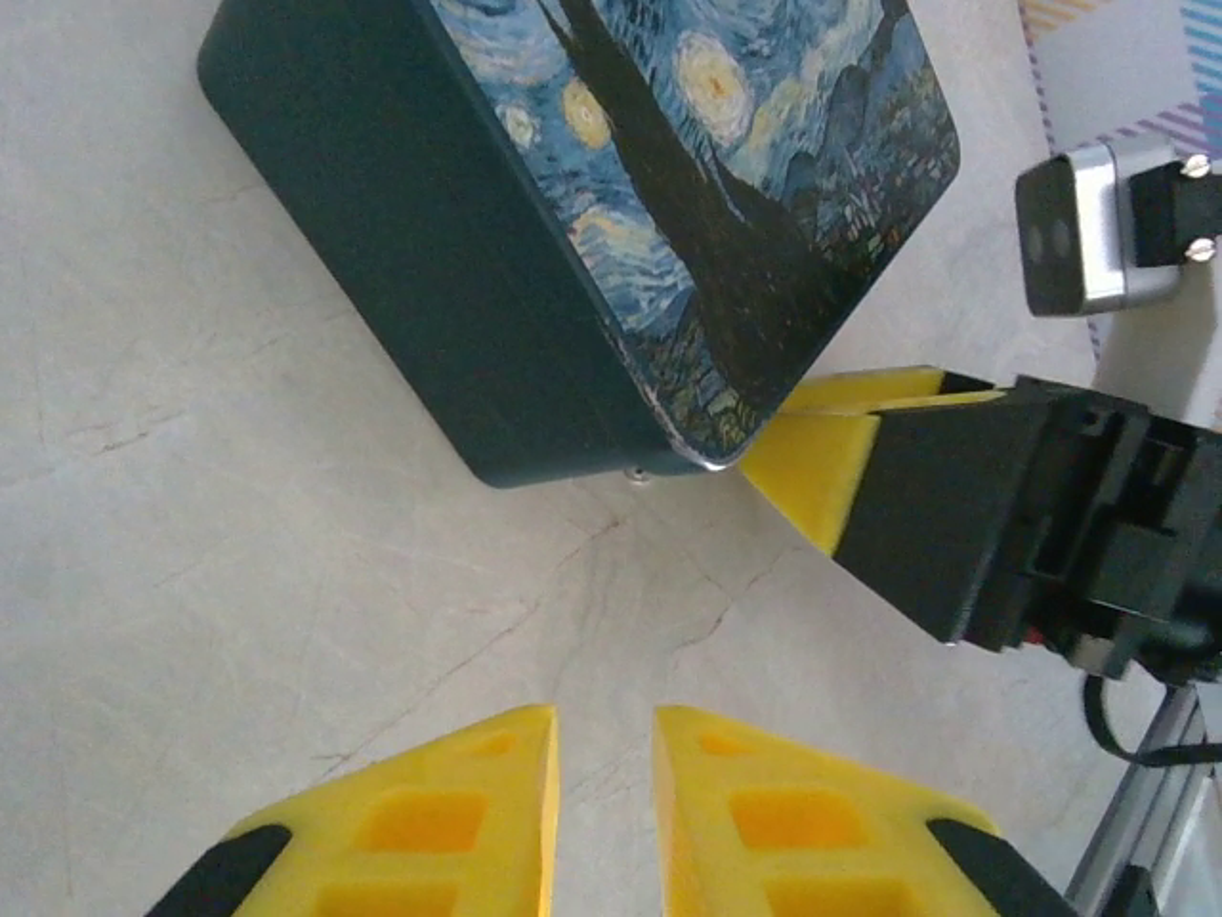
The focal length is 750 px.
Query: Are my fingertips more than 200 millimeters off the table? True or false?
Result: False.
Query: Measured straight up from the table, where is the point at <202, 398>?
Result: 0 millimeters.
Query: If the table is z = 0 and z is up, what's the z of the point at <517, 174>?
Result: 74 millimeters.
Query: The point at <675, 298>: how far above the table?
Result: 75 millimeters.
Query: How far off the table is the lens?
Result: 168 millimeters.
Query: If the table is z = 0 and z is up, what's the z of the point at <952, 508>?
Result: 90 millimeters.
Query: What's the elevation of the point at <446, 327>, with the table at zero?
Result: 31 millimeters.
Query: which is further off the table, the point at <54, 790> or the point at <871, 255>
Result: The point at <871, 255>.
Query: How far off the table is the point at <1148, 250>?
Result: 123 millimeters.
